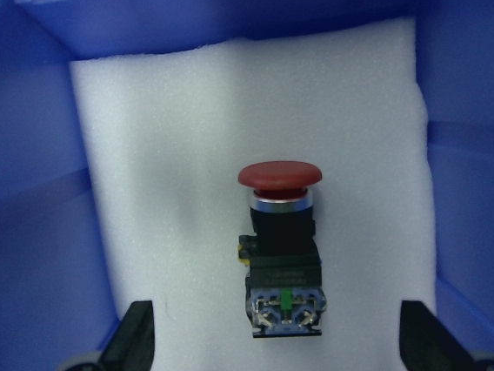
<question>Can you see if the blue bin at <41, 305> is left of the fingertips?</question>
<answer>yes</answer>
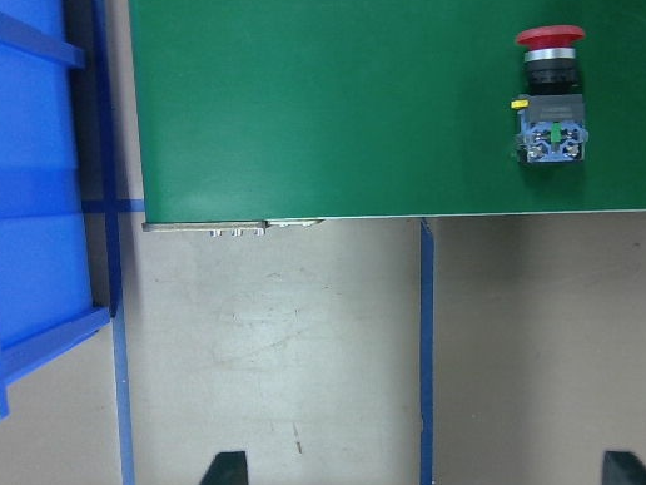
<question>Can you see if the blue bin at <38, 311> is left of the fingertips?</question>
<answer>yes</answer>
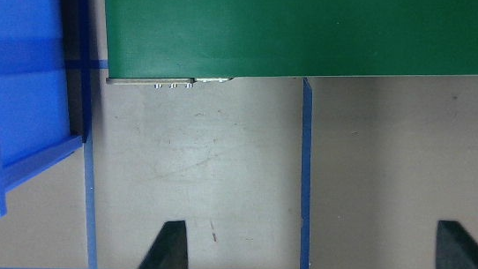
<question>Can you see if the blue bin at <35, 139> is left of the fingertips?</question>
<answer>yes</answer>
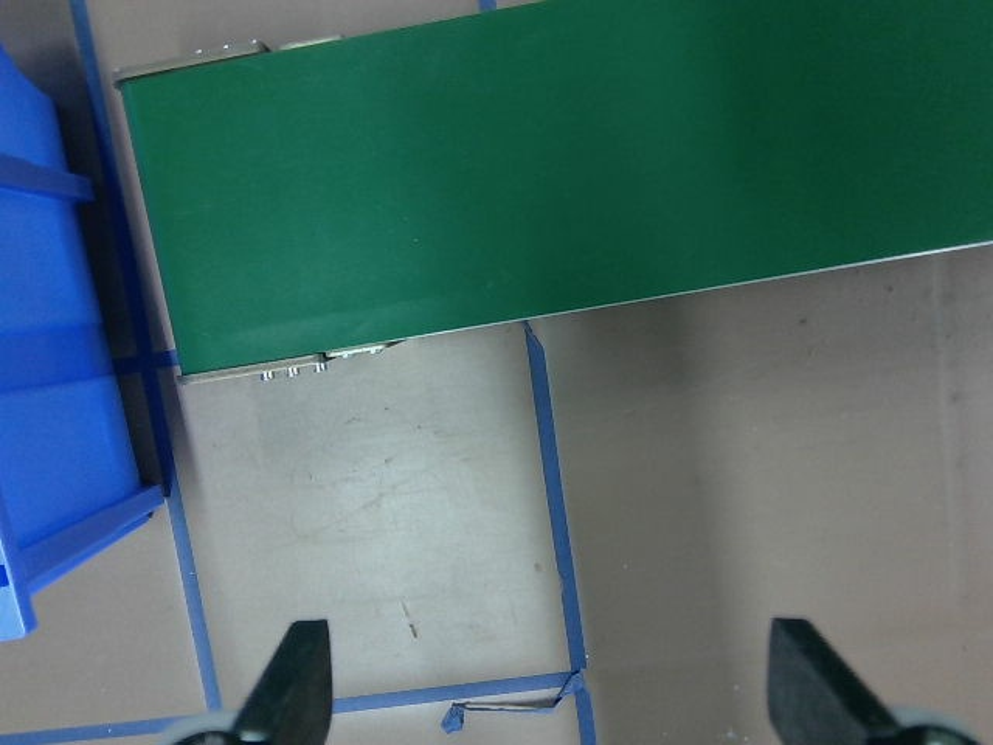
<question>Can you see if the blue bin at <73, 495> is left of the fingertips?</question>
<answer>yes</answer>
